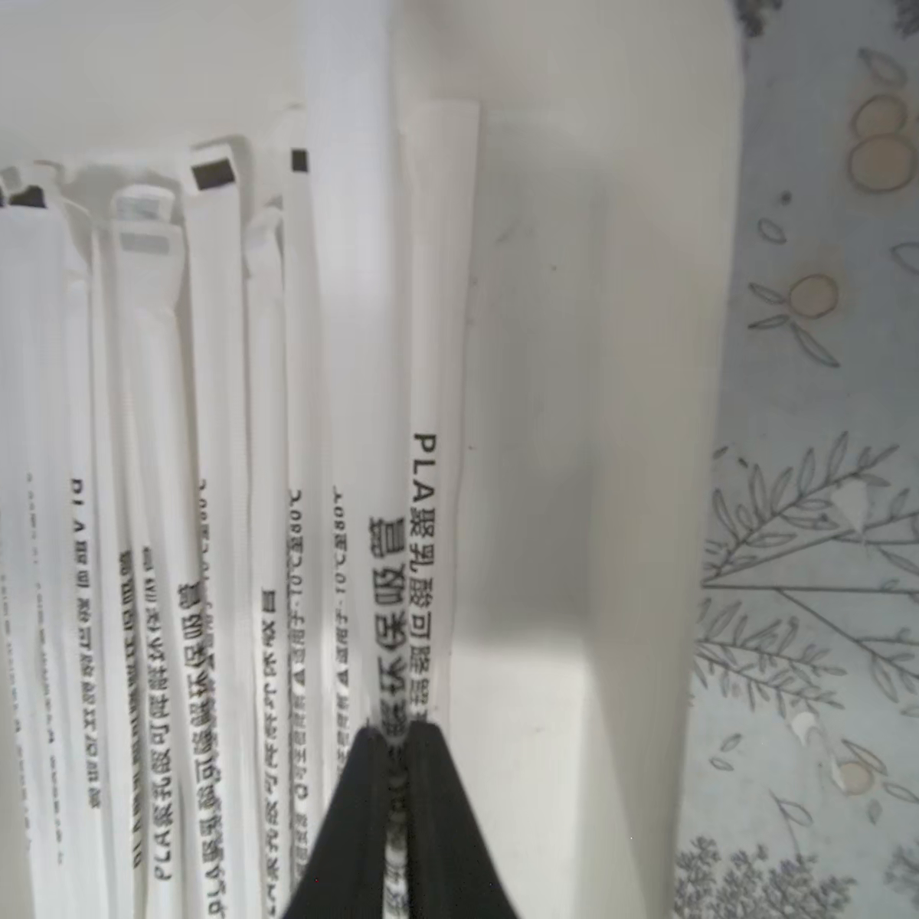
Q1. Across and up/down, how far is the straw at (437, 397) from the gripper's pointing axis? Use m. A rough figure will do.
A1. 0.01 meters right, then 0.05 meters up.

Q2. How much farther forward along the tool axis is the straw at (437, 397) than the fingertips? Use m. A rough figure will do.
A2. 0.05 meters forward.

